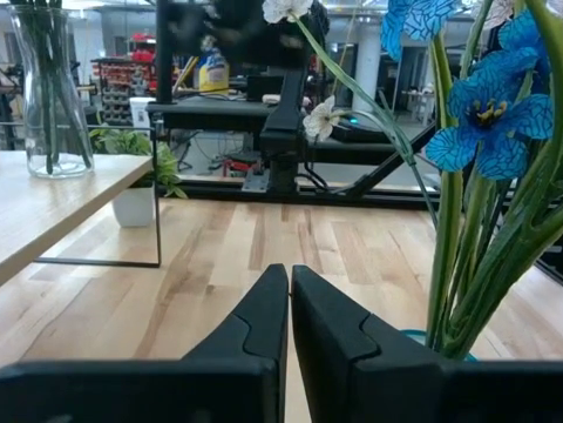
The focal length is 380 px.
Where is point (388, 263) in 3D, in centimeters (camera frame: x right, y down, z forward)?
(15.3, 7.5, 55.5)

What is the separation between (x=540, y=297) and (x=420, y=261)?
0.147 meters

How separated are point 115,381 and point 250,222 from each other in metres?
0.635

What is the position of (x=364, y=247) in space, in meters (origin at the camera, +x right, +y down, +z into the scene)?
(0.128, 0.056, 0.603)

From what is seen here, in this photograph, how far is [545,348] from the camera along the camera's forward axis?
0.393 meters

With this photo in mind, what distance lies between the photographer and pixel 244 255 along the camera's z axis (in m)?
0.546

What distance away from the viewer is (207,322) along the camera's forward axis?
39.4 centimetres

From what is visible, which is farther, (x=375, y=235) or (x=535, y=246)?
(x=375, y=235)

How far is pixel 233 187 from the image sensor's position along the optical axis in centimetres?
81.3

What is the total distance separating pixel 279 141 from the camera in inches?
27.53

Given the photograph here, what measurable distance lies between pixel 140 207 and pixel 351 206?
417 mm

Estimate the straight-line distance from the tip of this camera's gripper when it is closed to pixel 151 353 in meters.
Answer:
0.286

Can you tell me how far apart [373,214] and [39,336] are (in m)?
0.587

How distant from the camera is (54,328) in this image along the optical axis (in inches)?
14.25

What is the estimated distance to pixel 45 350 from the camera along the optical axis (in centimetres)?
33.3

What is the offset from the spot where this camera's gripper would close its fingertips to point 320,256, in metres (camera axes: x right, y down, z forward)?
(0.054, 0.046, 0.450)

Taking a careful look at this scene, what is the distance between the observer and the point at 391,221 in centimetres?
72.2

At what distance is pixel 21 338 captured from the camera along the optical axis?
13.51 inches

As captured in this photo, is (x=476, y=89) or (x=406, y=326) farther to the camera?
(x=406, y=326)

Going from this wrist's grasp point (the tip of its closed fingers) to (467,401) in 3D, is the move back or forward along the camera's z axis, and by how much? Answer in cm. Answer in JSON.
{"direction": "back", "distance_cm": 7.3}

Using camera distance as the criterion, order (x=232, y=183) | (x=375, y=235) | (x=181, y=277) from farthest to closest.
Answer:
(x=232, y=183) > (x=375, y=235) > (x=181, y=277)

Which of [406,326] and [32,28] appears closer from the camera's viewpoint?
[32,28]

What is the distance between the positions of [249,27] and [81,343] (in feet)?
1.268

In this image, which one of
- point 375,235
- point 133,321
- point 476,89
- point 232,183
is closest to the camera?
point 476,89

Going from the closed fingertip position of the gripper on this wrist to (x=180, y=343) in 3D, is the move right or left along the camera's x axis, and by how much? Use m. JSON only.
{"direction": "left", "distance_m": 0.101}

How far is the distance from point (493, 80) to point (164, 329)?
351 mm

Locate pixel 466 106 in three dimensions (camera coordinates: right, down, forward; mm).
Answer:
(61, -35, 130)
